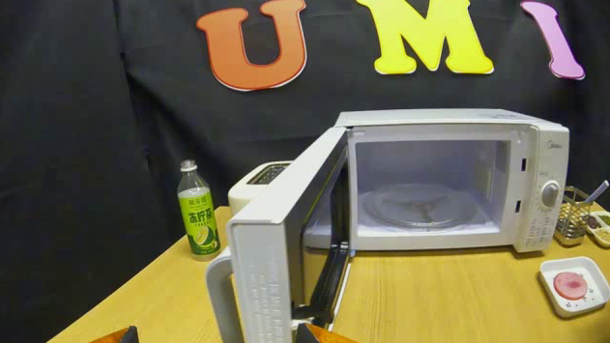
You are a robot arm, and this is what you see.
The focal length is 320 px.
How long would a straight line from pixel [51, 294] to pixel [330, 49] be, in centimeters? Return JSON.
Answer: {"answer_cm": 103}
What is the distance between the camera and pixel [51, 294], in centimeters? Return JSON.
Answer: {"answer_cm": 53}
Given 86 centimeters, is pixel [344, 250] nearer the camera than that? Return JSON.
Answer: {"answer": true}
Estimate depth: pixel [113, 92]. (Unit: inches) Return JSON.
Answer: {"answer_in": 27}
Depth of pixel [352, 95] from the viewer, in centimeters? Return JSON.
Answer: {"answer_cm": 77}
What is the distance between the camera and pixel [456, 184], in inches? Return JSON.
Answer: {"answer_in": 24}
